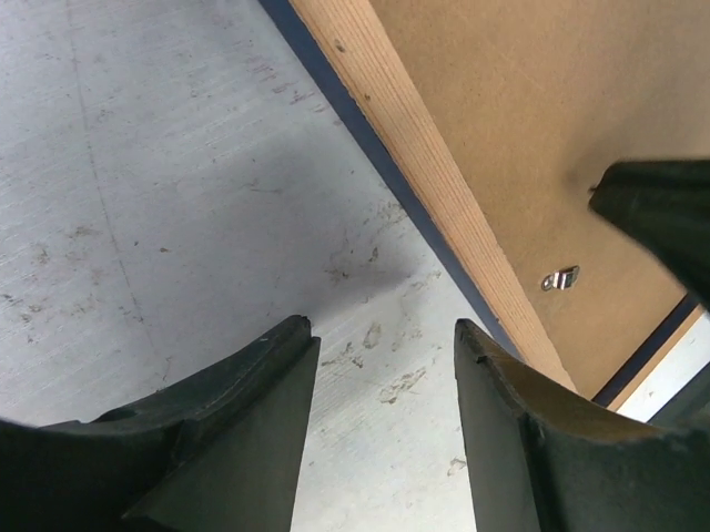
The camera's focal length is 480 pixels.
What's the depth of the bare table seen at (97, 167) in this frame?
10.9 centimeters
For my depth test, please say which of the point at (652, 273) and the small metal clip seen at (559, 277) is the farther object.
the point at (652, 273)
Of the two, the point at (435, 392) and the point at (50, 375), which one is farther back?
the point at (435, 392)
